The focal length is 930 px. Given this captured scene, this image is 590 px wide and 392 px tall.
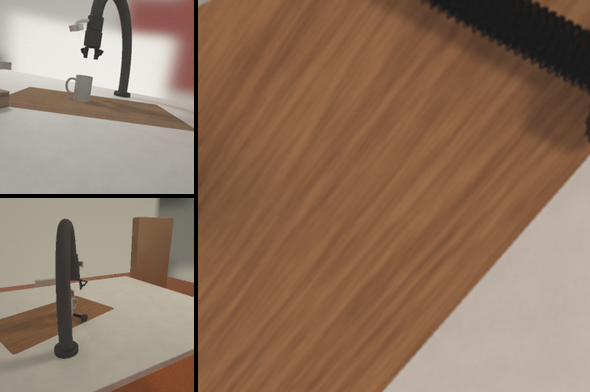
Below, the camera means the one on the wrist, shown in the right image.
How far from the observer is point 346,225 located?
298 millimetres

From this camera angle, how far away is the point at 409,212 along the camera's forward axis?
0.963ft

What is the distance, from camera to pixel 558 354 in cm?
31.4

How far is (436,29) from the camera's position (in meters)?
0.27

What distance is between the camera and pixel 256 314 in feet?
1.04

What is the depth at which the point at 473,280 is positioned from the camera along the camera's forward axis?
0.993ft

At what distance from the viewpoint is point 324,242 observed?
30.1 cm
